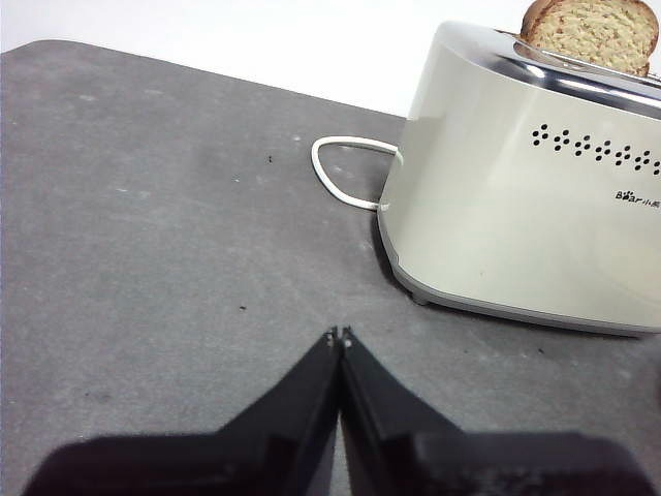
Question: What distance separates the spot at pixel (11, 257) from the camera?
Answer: I'd estimate 12.0 inches.

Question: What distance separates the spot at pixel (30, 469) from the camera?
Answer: I'd estimate 8.0 inches.

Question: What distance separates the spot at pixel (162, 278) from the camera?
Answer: I'd estimate 12.6 inches.

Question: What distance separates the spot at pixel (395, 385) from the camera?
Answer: I'd estimate 3.8 inches.

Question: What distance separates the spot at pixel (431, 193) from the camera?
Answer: I'd estimate 12.6 inches.

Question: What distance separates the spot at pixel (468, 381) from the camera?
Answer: I'd estimate 12.2 inches.

